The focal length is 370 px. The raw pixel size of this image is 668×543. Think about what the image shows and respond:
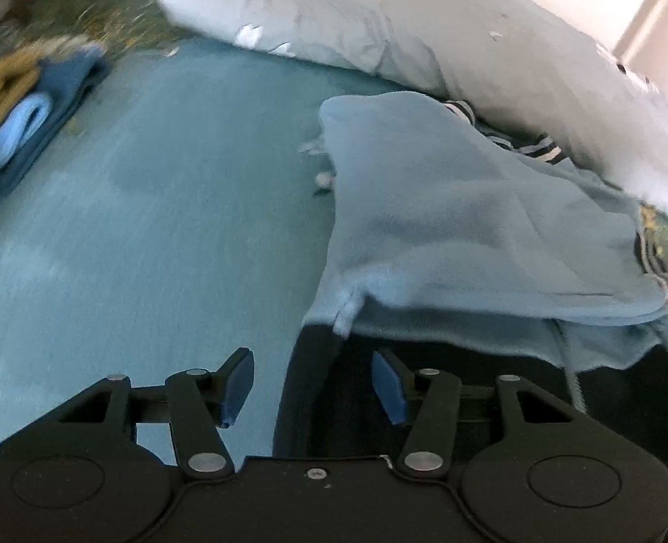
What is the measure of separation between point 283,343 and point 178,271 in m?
0.09

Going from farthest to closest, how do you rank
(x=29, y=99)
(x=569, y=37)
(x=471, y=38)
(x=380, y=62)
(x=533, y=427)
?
(x=569, y=37)
(x=471, y=38)
(x=380, y=62)
(x=29, y=99)
(x=533, y=427)

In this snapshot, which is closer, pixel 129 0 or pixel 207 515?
pixel 207 515

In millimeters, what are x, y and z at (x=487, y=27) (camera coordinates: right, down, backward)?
(270, -416, -493)

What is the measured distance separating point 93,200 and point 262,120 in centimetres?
17.4

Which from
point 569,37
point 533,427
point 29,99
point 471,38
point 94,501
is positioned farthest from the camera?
point 569,37

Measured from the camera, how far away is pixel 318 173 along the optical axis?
309 millimetres

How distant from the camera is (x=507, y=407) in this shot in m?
0.08

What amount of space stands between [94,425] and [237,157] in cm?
27.4

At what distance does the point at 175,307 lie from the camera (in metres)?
0.23

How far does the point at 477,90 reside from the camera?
0.36 metres

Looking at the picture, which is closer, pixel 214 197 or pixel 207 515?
pixel 207 515

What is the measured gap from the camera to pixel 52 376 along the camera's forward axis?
7.05 inches

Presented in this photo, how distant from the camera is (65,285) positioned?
21.0 centimetres

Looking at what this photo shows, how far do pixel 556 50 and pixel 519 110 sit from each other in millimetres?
433

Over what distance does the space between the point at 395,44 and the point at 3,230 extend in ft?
1.40

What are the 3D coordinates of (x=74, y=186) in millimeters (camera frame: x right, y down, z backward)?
(-217, -71, -249)

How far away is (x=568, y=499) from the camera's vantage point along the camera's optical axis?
0.04 meters

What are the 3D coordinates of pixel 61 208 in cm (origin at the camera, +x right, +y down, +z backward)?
(-22.1, -5.1, -23.6)

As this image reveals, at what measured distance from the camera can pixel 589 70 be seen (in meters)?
0.60

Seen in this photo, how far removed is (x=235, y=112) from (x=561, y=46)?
78.4 centimetres

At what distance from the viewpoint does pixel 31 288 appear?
20.0 cm

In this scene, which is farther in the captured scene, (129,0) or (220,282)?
(129,0)
